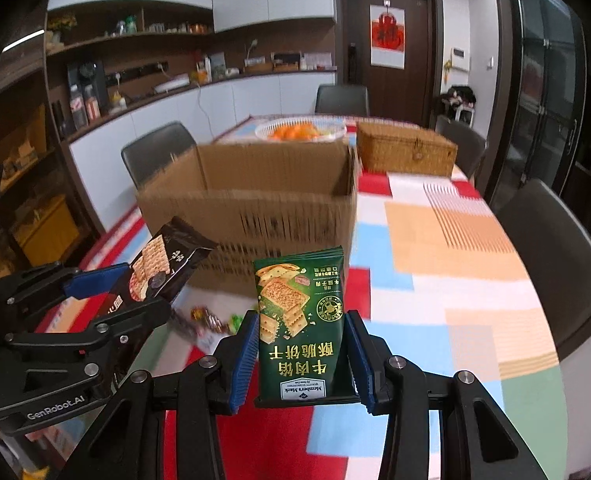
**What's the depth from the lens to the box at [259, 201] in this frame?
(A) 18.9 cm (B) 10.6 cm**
A

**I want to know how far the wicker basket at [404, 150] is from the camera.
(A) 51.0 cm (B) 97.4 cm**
A

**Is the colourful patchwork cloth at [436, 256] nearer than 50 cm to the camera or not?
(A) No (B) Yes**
B

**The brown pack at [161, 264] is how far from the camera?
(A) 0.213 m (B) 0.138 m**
B

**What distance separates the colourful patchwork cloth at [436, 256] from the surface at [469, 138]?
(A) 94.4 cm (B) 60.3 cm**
B

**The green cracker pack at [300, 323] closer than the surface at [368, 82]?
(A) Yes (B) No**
A

